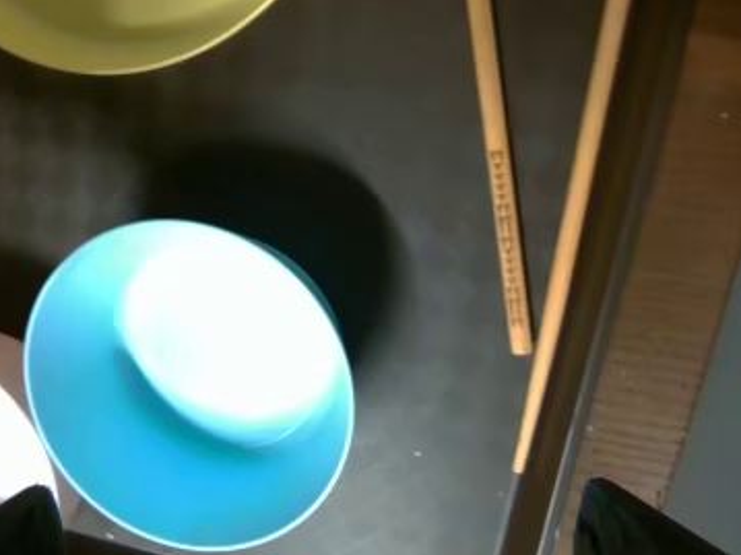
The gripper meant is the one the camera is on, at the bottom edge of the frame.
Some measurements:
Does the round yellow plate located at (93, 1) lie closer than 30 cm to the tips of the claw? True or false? True
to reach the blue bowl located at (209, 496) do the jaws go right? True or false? False
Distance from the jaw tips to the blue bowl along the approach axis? The axial distance from the jaws to the blue bowl is 12.8 cm.
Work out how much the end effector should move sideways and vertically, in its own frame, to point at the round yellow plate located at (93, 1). Aligning the claw with the round yellow plate located at (93, 1) in the end effector's frame takes 8.0 cm left and 6.9 cm up.
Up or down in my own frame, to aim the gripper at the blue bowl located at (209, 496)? In the gripper's frame, the vertical direction toward the blue bowl located at (209, 496) is down.
